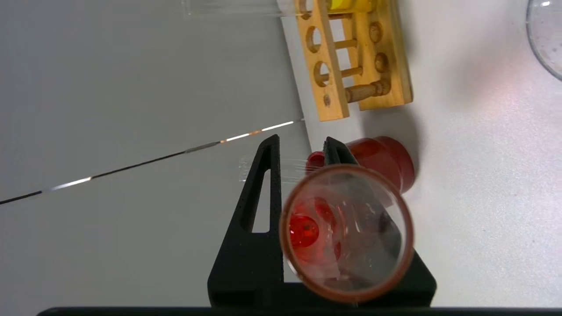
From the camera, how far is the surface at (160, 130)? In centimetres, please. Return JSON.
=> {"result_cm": 39.3}
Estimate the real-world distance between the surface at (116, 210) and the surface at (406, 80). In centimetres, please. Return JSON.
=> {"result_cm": 38.6}
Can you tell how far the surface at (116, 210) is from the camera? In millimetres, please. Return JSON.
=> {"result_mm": 378}
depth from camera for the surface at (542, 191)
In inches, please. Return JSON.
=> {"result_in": 8.0}
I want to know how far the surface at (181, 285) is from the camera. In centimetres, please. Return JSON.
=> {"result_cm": 41.7}
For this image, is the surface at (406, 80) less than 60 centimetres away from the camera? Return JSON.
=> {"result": true}
